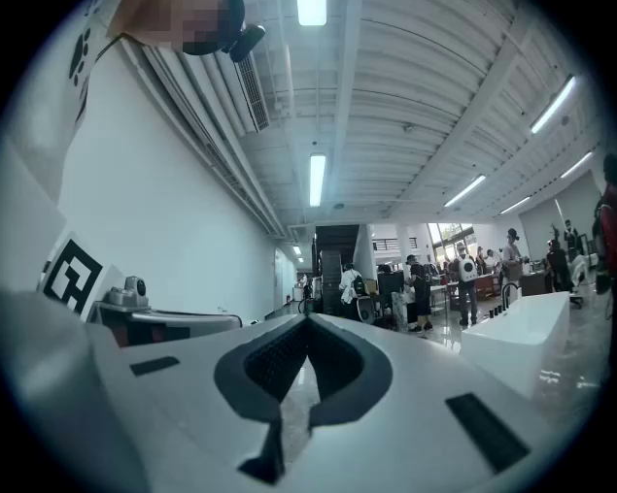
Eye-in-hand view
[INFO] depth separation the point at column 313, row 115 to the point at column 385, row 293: 6 feet
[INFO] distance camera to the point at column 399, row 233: 12 feet
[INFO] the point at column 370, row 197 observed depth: 10 feet
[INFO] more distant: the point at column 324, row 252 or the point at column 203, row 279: the point at column 324, row 252
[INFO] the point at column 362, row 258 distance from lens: 14 feet
